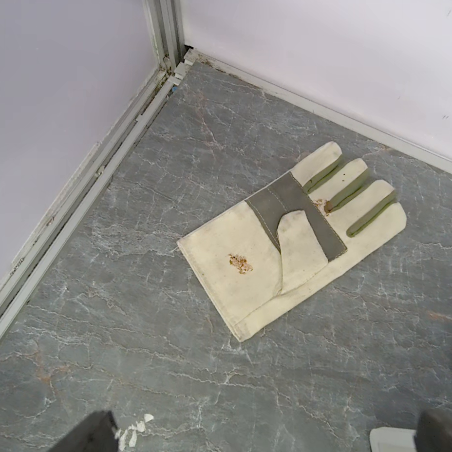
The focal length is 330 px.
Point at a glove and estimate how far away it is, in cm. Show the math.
Position in the image: (295, 235)
Opposite edges: (207, 293), (379, 180)
Size in pixels = sqrt((379 - 207)**2 + (293 - 180)**2) = 206 px
Real size ~ 25.2 cm
Depth = focal length * real size / size in pixels = 330 * 25.2 / 206 = 40.4 cm
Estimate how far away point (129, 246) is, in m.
0.371
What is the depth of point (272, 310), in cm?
35.7
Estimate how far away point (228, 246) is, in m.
0.377
